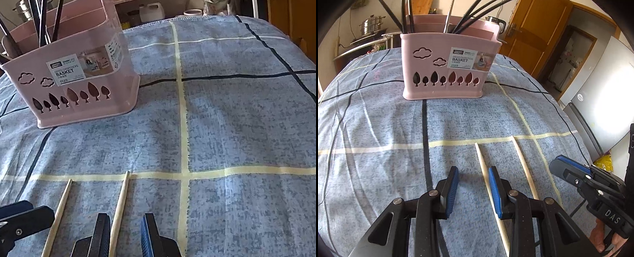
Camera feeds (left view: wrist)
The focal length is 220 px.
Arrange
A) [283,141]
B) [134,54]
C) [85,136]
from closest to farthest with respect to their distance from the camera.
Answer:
[283,141]
[85,136]
[134,54]

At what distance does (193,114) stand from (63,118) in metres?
0.17

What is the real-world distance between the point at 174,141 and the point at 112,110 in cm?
9.5

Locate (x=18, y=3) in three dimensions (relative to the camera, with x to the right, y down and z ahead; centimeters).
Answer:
(-87.1, -89.2, 112.5)

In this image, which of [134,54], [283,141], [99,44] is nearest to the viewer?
[283,141]

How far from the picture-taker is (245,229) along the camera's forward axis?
13.6cm

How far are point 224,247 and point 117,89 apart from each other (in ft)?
0.64

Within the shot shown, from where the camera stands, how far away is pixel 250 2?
3.875 ft

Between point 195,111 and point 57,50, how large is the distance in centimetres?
16.0

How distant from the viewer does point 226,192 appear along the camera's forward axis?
16.2cm

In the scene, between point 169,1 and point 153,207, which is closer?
point 153,207

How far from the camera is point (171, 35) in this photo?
445mm

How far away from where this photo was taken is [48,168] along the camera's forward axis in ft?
0.71

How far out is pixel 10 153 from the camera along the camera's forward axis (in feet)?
0.83

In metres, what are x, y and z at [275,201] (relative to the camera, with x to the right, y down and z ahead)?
(0.090, 0.050, 0.146)

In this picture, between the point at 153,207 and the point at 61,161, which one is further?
the point at 61,161

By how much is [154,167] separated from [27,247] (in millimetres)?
135

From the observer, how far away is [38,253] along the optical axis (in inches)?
5.69

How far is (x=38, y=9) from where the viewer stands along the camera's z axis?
189mm

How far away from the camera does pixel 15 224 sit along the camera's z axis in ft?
0.41

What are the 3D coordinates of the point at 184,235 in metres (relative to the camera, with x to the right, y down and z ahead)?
(0.020, 0.072, 0.142)

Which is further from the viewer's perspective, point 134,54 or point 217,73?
point 134,54

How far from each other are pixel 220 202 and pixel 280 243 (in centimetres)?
5.6
